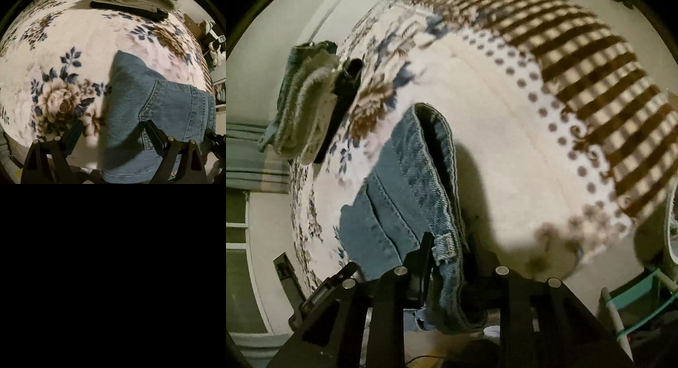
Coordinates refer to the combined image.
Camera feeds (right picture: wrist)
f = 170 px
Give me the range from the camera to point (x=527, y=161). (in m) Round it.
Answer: Seen from the camera, point (x=527, y=161) lies at a depth of 0.16m.
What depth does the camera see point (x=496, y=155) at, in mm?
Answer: The distance from the camera to point (x=496, y=155) is 174mm.
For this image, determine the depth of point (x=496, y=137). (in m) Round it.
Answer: The z-distance from the camera to point (x=496, y=137) is 0.17m.
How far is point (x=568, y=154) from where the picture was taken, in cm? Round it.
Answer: Point (x=568, y=154) is at a depth of 14cm.
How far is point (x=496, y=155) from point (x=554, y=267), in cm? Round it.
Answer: The segment joining point (x=496, y=155) and point (x=554, y=267) has a length of 13cm.
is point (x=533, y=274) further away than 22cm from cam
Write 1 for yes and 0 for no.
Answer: 0
